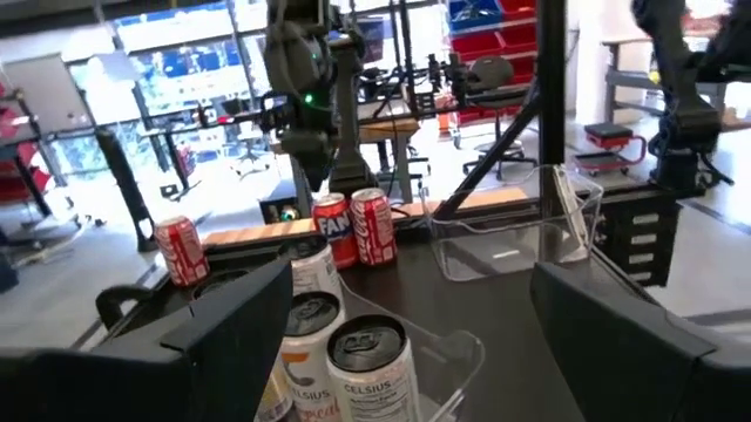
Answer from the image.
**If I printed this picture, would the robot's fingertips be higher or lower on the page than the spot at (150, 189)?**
lower

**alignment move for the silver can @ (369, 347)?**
left by 0.017 m; down by 0.110 m

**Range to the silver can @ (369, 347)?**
approximately 0.247 m

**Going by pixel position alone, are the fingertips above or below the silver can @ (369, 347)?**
above

